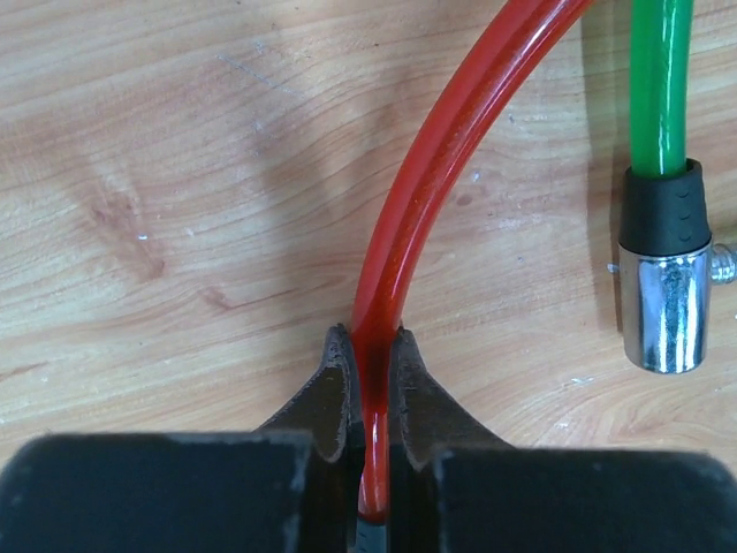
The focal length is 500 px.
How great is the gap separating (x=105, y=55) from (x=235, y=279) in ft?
0.207

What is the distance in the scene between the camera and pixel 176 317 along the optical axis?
0.482 ft

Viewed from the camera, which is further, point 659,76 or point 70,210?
point 70,210

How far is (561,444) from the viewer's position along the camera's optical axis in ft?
0.558

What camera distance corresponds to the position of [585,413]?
0.165 meters

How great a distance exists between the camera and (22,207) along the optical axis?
0.437 ft

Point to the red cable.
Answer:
(426,173)

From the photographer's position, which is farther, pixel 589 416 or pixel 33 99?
pixel 589 416

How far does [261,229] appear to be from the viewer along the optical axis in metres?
0.137

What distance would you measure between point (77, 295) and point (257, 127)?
7.2cm

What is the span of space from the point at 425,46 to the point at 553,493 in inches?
4.43

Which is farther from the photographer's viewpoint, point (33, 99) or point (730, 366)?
point (730, 366)

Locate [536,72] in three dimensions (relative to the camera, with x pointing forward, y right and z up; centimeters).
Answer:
(12.3, 4.2, 5.1)

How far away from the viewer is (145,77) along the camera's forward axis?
0.399ft

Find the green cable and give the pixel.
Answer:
[660, 82]

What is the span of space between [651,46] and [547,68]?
0.076 feet

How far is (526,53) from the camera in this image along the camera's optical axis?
10.3 centimetres

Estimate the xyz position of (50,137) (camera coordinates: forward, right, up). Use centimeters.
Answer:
(12.6, -8.0, 3.5)

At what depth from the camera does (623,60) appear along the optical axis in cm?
12.3
